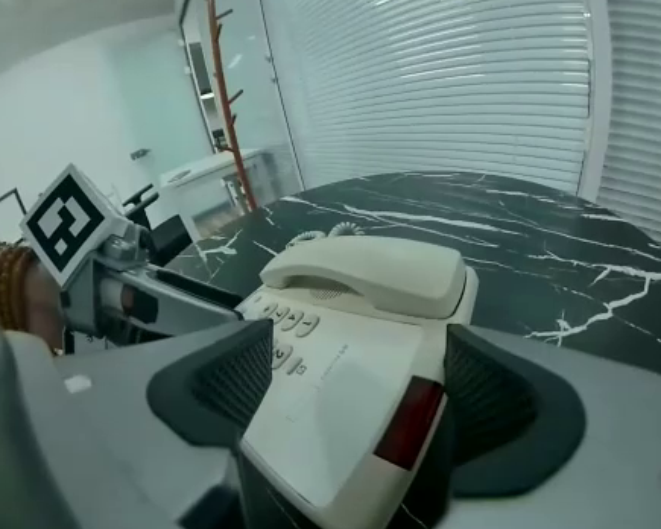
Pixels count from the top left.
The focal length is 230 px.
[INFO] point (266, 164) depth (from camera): 137.6 centimetres
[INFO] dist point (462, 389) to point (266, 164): 154.0 centimetres
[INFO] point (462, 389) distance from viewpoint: 7.1 centimetres
